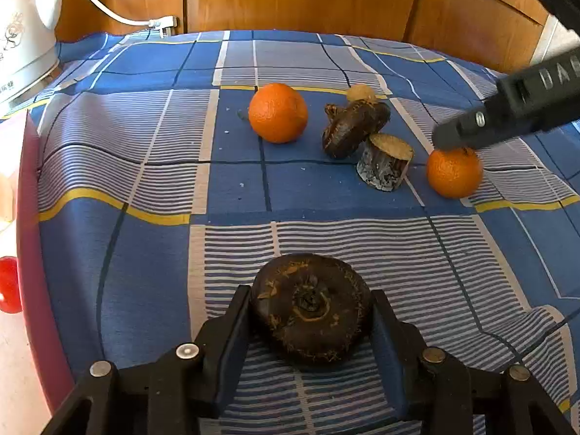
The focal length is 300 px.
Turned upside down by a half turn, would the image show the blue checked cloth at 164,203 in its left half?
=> No
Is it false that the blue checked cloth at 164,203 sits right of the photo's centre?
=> Yes
